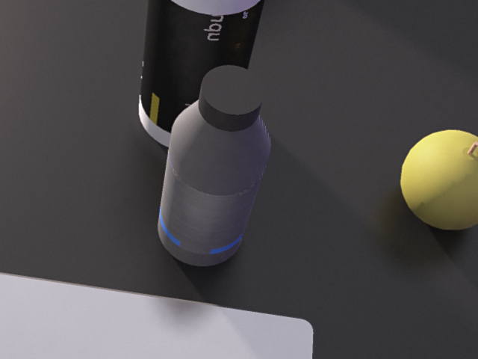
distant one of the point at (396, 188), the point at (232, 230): point at (396, 188)
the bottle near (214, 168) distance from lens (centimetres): 39.6
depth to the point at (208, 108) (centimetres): 37.7
